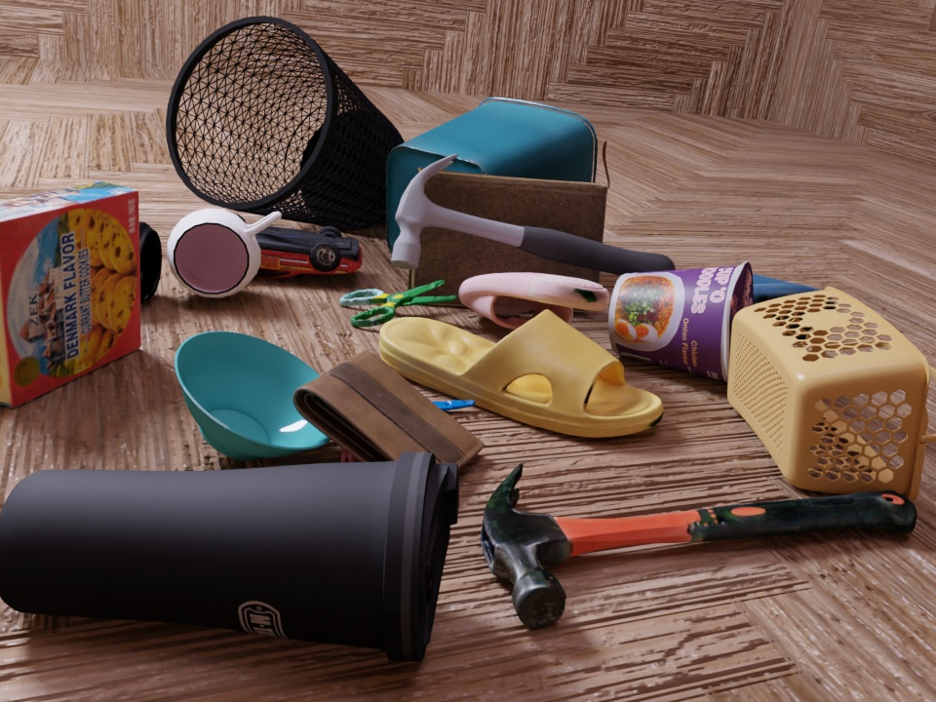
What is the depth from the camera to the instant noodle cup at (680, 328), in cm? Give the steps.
Edges: (610, 303), (752, 303)
Physical size across the line of sight: about 14.0 cm
Size in the image = 752 - 610 = 142 px
Focal length: about 890 px
Depth = focal length * physical size / size in the image = 890 * 14.0 / 142 = 87.7 cm
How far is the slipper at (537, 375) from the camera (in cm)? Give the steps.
Edges: (386, 321), (661, 420)
Physical size across the line of sight: about 25.2 cm
Size in the image = sqrt((661 - 386)^2 + (420 - 321)^2) = 292 px
Depth = focal length * physical size / size in the image = 890 * 25.2 / 292 = 76.8 cm
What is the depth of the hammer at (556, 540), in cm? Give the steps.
Edges: (490, 499), (913, 529)
Physical size across the line of sight: about 28.8 cm
Size in the image = sqrt((913 - 490)^2 + (529 - 499)^2) = 424 px
Depth = focal length * physical size / size in the image = 890 * 28.8 / 424 = 60.5 cm
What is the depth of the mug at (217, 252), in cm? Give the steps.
Edges: (167, 259), (281, 214)
Physical size across the line of sight: about 12.4 cm
Size in the image = sqrt((281 - 167)^2 + (259 - 214)^2) = 123 px
Depth = focal length * physical size / size in the image = 890 * 12.4 / 123 = 89.7 cm
